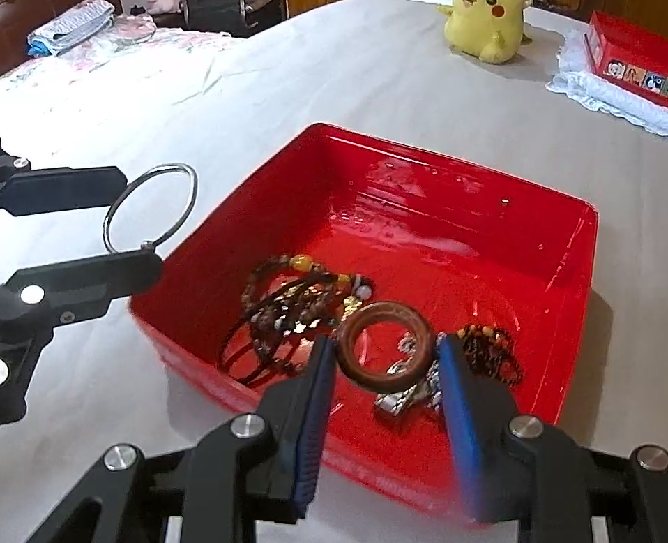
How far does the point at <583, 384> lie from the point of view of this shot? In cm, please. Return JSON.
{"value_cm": 25.0}
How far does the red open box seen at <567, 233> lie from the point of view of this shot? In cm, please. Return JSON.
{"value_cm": 29.1}
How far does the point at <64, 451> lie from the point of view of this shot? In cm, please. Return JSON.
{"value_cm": 24.2}
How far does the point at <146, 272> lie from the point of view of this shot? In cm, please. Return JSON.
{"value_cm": 14.1}
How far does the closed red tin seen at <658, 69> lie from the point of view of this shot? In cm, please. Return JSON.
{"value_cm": 44.2}
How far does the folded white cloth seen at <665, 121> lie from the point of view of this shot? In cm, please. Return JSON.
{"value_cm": 44.1}
